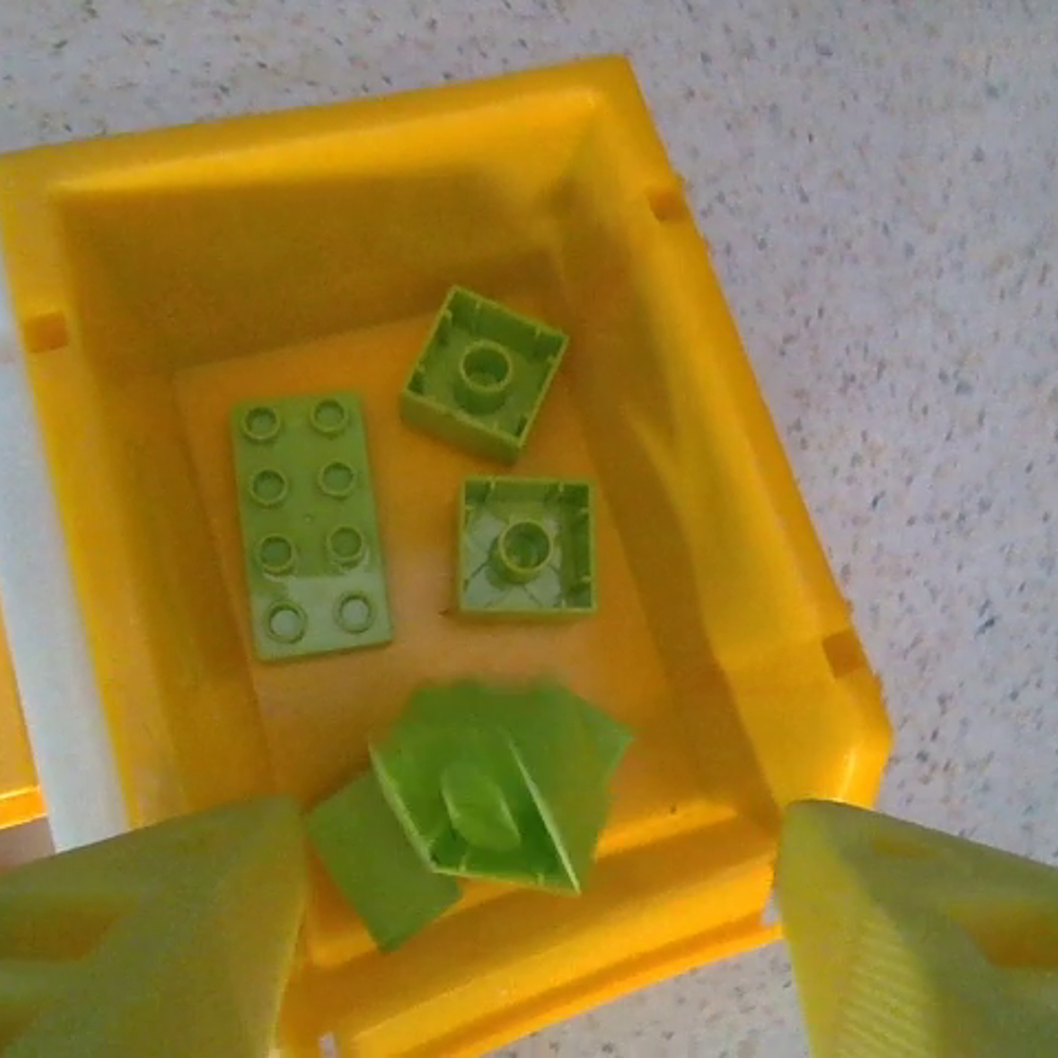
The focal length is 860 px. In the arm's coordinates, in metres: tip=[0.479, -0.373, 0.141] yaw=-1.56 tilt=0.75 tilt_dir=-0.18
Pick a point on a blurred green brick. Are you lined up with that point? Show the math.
Blurred green brick: pixel (486, 790)
Going straight down, the gripper lands at: (471, 804)
Offset right in the image ≈ 0.003 m
Offset up in the image ≈ 0.003 m
Image right, in the arm's axes = (cos(yaw), sin(yaw)) = (cos(-1.56), sin(-1.56)) = (0.011, -1.000)
Image up, in the arm's axes = (-sin(yaw), cos(yaw)) = (1.000, 0.011)
Move = offset right × image right + offset up × image up = 0.003 × (0.011, -1.000) + 0.003 × (1.000, 0.011) = (0.003, -0.003) m
New position = tip + move = (0.479, -0.373) + (0.003, -0.003) = (0.482, -0.376) m
Distance to move = √(0.003² + (-0.003)²) = 0.004 m
Lined up (within 0.02 m)? 0.004 < 0.02, so yes
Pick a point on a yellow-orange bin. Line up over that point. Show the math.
Yellow-orange bin: pixel (331, 137)
Going straight down, the gripper lands at: (471, 804)
Offset right in the image ≈ -0.032 m
Offset up in the image ≈ 0.117 m
Image right, in the arm's axes = (cos(yaw), sin(yaw)) = (cos(-1.56), sin(-1.56)) = (0.011, -1.000)
Image up, in the arm's axes = (-sin(yaw), cos(yaw)) = (1.000, 0.011)
Move = offset right × image right + offset up × image up = -0.032 × (0.011, -1.000) + 0.117 × (1.000, 0.011) = (0.117, 0.033) m
New position = tip + move = (0.479, -0.373) + (0.117, 0.033) = (0.596, -0.340) m
Distance to move = √(0.117² + 0.033²) = 0.122 m
Already lined up (within 0.02 m)? 0.122 ≥ 0.02, so no
